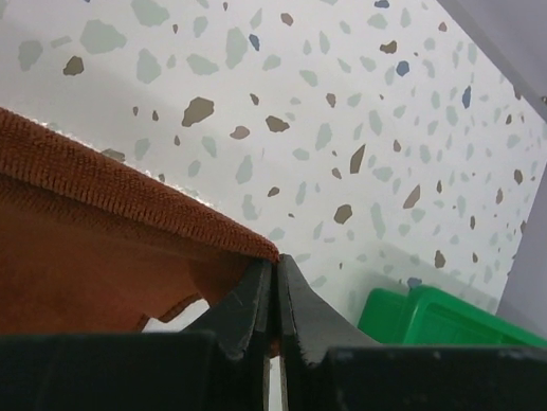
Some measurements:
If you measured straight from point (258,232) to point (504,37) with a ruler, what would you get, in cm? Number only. 33.1
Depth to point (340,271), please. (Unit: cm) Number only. 33.7
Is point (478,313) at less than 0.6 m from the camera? Yes.
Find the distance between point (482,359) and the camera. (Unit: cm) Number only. 3.2
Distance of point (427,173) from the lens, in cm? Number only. 37.9
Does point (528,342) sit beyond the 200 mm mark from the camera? Yes.
